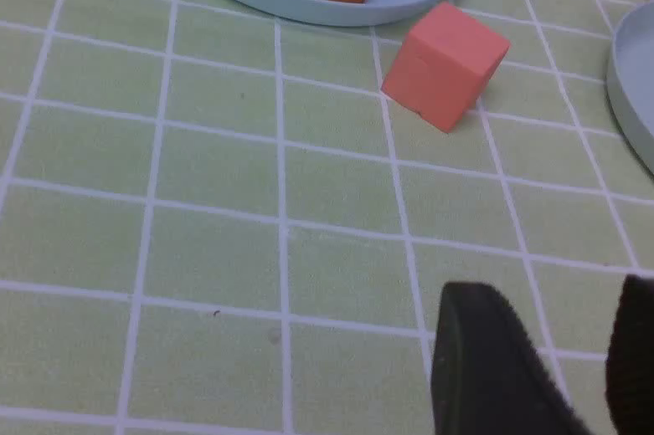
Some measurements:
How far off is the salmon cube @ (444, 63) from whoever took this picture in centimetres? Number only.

32.1

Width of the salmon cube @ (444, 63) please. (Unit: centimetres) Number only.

4.0

